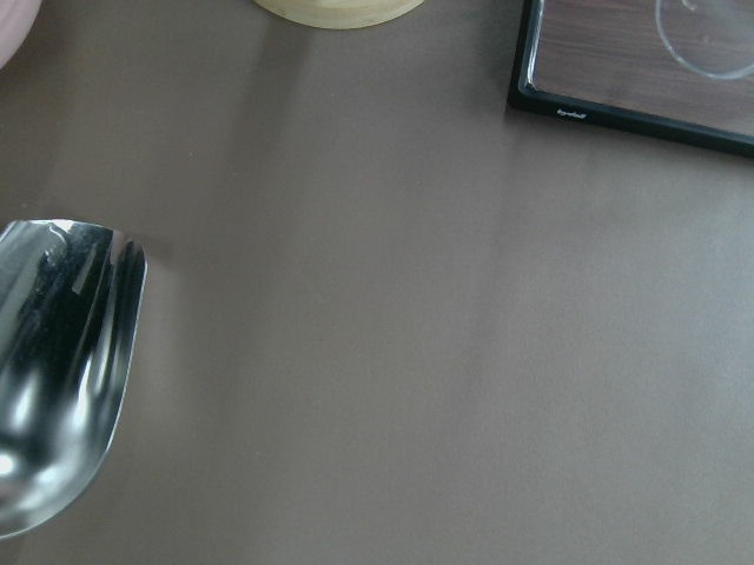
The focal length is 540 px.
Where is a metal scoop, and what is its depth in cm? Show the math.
Location: (72, 276)
Edges: (73, 221), (73, 500)
Size in pixels = 500 − 221 = 279 px
Physical size ≈ 13.2 cm
Depth = focal length × physical size / size in pixels = 540 × 13.2 / 279 = 25.5 cm
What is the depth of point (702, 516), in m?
0.287
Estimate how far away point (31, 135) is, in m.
0.286
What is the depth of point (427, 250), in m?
0.293
